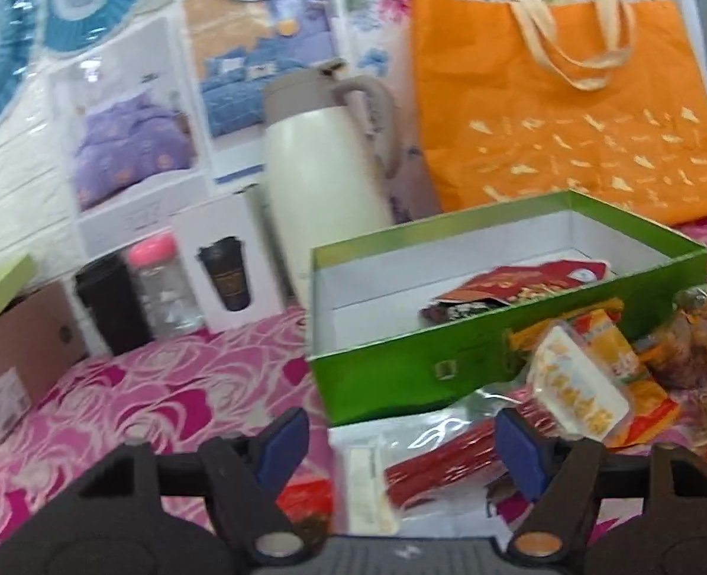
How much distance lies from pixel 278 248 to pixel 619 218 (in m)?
0.37

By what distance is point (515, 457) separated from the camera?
108mm

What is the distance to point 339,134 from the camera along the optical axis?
43.5cm

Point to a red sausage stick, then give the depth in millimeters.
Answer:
[439,463], 172 millimeters

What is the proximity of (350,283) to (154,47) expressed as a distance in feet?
1.32

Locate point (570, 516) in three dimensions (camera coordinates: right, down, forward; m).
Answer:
(0.035, 0.039, 0.060)

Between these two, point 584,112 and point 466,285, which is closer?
point 466,285

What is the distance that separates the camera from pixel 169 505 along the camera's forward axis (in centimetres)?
23.6

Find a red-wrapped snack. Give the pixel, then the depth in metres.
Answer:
(306, 501), 0.200 metres

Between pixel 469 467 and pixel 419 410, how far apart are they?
79 mm

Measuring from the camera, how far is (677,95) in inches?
15.46

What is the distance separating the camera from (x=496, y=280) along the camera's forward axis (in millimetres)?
365

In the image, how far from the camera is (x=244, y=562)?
0.06 metres

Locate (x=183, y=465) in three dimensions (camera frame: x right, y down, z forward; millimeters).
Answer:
(-38, 37, 85)

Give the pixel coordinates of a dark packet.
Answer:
(448, 312)

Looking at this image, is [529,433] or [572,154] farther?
[572,154]

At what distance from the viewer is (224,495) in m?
0.07

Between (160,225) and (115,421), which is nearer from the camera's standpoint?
(115,421)

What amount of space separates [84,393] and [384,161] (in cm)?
41.1

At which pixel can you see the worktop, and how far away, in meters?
(173, 383), 0.387 meters

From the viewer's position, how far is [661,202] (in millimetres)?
404
